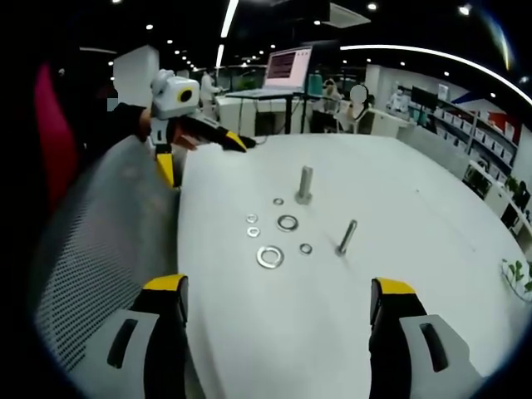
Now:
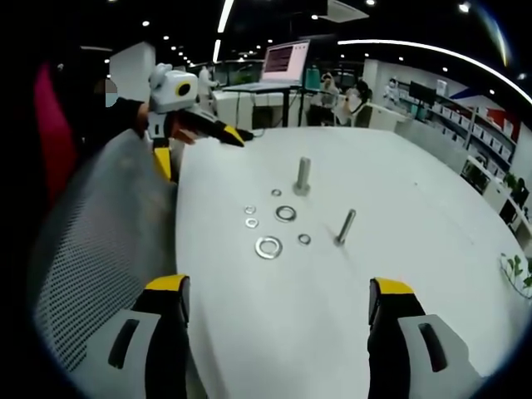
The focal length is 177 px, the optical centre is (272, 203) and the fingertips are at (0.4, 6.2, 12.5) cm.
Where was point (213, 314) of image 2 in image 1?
[213, 318]
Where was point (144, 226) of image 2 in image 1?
[146, 233]
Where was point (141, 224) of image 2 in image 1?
[143, 232]
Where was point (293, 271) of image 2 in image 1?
[295, 280]
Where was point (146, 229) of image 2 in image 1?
[148, 237]
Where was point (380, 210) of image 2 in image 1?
[381, 219]
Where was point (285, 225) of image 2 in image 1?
[286, 234]
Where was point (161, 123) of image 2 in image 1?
[164, 129]
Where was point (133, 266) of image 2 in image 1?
[135, 273]
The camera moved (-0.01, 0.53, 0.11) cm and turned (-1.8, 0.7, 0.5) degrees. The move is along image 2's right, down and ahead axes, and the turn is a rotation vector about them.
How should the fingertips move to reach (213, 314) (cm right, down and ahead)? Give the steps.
Same point in image 1: (213, 318)
Lens distortion: too large to triangulate
Estimated depth: about 15.6 cm
Right of the camera: about -6.4 cm
Down from the camera: about 12.0 cm
Offset = (right, down, depth) - fingertips = (-6.4, 12.0, 15.6) - (0.4, 6.2, 12.5) = (-6.8, 5.8, 3.1) cm
Would the fingertips close on that exact spot? no
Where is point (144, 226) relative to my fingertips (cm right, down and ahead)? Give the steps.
Same point in image 1: (146, 233)
Lens distortion: too large to triangulate
Estimated depth: about 21.2 cm
Right of the camera: about -19.1 cm
Down from the camera: about 3.4 cm
Offset = (right, down, depth) - fingertips = (-19.1, 3.4, 21.2) - (0.4, 6.2, 12.5) = (-19.5, -2.8, 8.7) cm
Would the fingertips close on that exact spot? no
